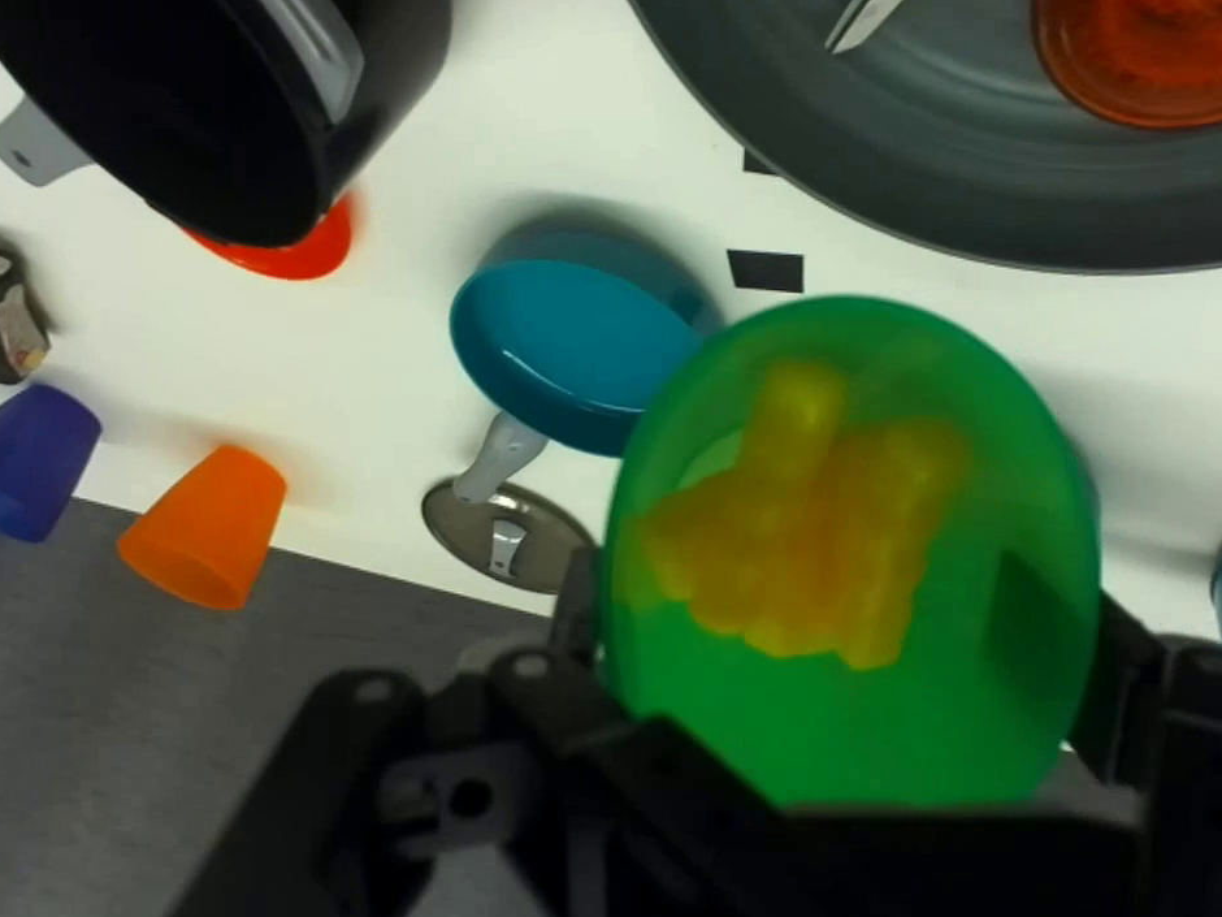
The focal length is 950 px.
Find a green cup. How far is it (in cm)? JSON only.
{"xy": [992, 673], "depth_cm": 15.1}
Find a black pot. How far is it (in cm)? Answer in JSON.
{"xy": [230, 100], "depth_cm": 30.4}
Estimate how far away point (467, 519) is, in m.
0.596
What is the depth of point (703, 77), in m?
0.255
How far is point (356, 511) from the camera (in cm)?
64.9
